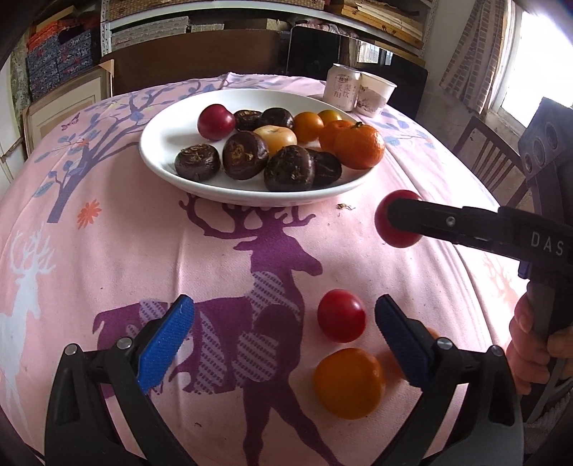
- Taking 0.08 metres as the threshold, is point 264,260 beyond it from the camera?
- yes
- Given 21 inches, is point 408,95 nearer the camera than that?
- no
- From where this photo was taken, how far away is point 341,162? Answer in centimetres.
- ~18 centimetres
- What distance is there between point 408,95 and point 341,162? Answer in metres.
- ~1.42 metres
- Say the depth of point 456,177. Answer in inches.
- ~11 inches
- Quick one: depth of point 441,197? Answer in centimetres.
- ~23 centimetres
